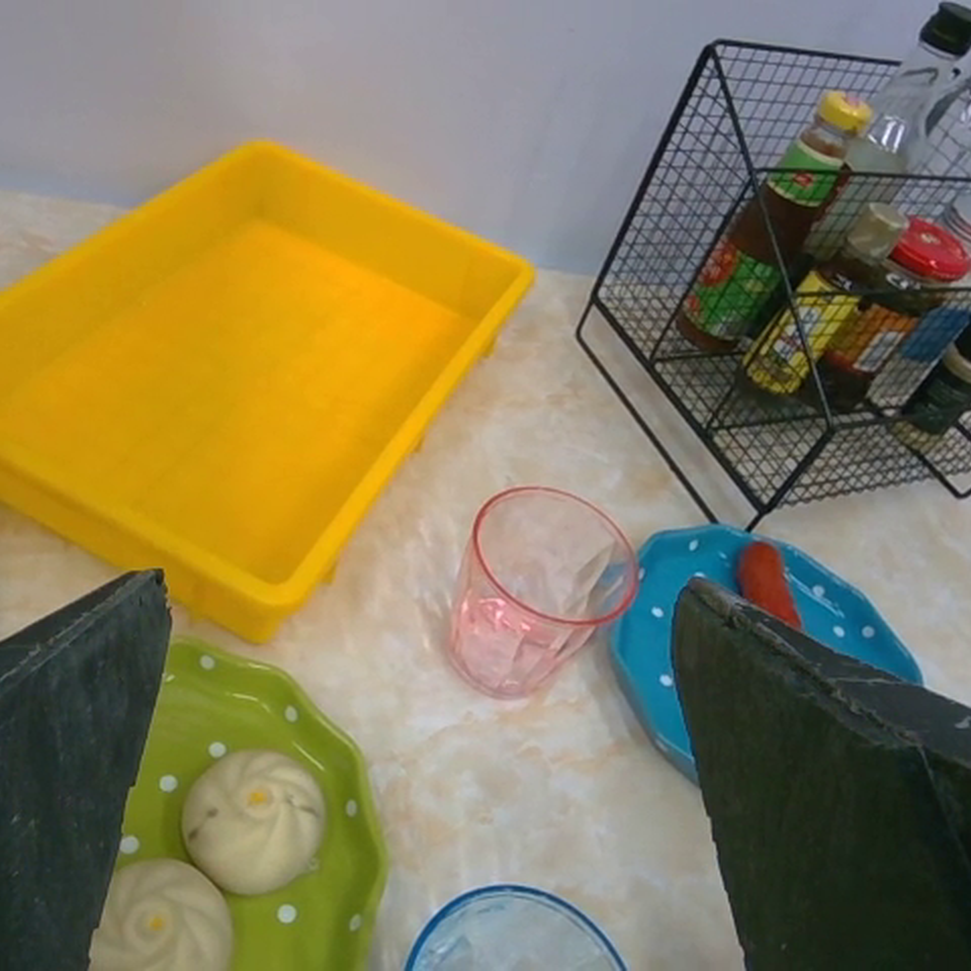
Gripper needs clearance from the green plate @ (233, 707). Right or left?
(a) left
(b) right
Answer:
(b) right
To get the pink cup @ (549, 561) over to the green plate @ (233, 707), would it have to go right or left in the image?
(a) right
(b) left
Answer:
(b) left
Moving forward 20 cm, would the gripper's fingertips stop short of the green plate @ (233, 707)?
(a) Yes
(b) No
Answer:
(b) No
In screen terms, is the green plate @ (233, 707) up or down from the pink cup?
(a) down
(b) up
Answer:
(a) down
